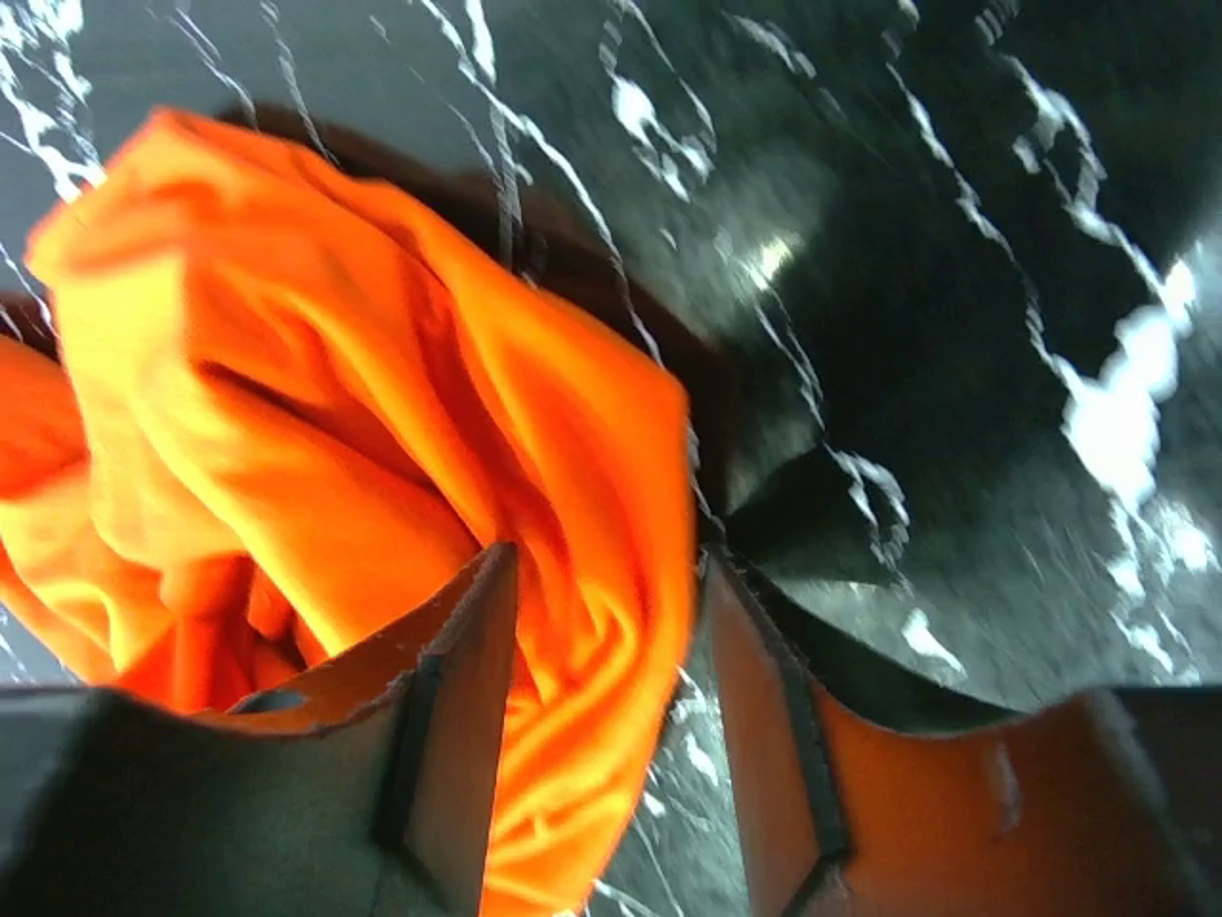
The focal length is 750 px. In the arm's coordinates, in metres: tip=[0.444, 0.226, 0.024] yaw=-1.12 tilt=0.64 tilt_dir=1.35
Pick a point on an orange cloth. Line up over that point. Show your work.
Orange cloth: at (308, 402)
Spot straight below the gripper: (609, 564)
Offset right in the picture ≈ -0.043 m
Offset up in the picture ≈ 0.037 m
Picture right, in the arm's axes = (cos(yaw), sin(yaw)) = (cos(-1.12), sin(-1.12)) = (0.436, -0.900)
Picture up, in the arm's axes = (-sin(yaw), cos(yaw)) = (0.900, 0.436)
Move = offset right × picture right + offset up × picture up = -0.043 × (0.436, -0.900) + 0.037 × (0.900, 0.436) = (0.015, 0.055) m
New position = tip + move = (0.444, 0.226) + (0.015, 0.055) = (0.459, 0.281) m
Distance to move = √(0.015² + 0.055²) = 0.057 m
Lined up already (within 0.02 m)? 0.057 ≥ 0.02, so no
